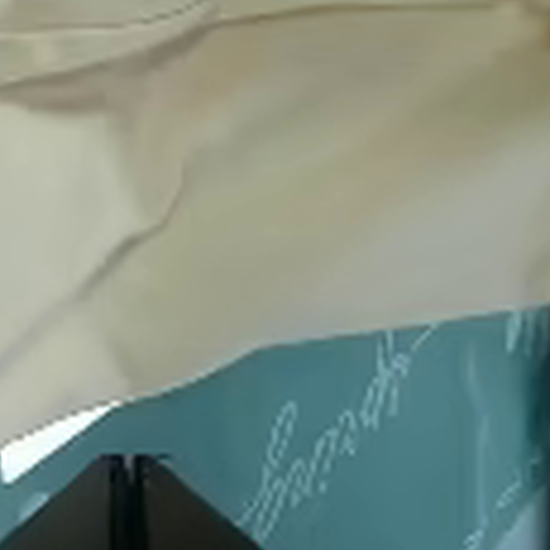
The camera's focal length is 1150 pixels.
From the camera, how far is the point at (93, 145)? Measure in millimetres.
around 254 mm
Pick the nearer of the point at (475, 528) and the point at (117, 188).
the point at (117, 188)
For this photo, is the point at (83, 270) or the point at (456, 365) closer to the camera?
the point at (83, 270)
